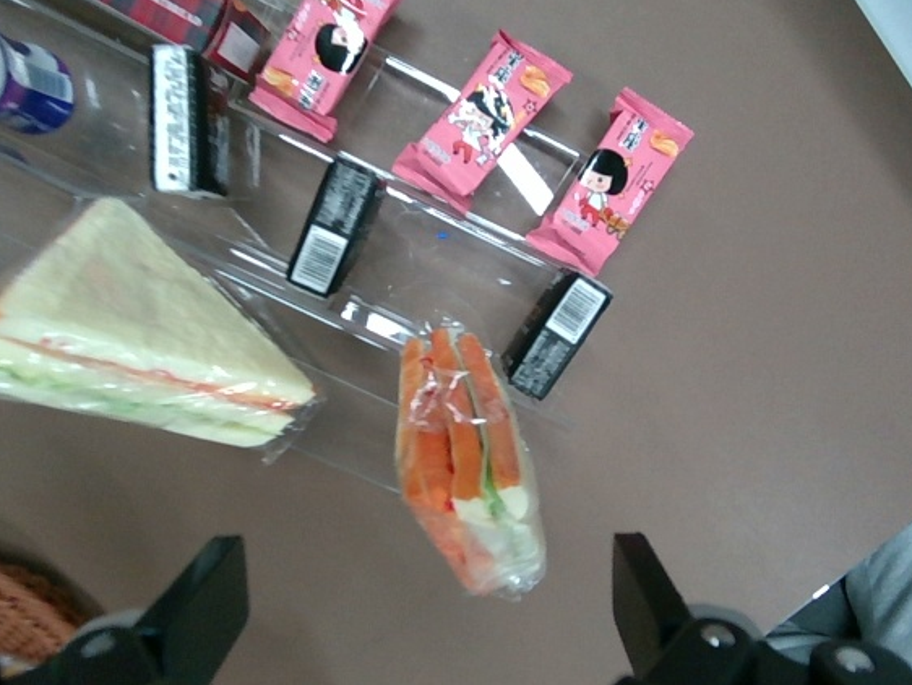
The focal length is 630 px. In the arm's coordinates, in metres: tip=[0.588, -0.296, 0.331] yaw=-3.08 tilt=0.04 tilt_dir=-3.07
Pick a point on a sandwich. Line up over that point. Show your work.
Sandwich: pixel (469, 460)
Spot straight below the gripper: (441, 408)
Gap right in the image ≈ 0.011 m
Gap up in the image ≈ -0.016 m
Image right, in the arm's axes = (cos(yaw), sin(yaw)) = (cos(-3.08), sin(-3.08)) = (-0.998, -0.062)
Image up, in the arm's axes = (-sin(yaw), cos(yaw)) = (0.062, -0.998)
Move = gap right × image right + gap up × image up = 0.011 × (-0.998, -0.062) + (-0.016) × (0.062, -0.998) = (-0.012, 0.015) m
Target = tip + move = (0.588, -0.296) + (-0.012, 0.015) = (0.576, -0.281) m
Length of the move = √((-0.012)² + 0.015²) = 0.019 m
Already lined up (within 0.02 m)? 0.019 < 0.02, so yes
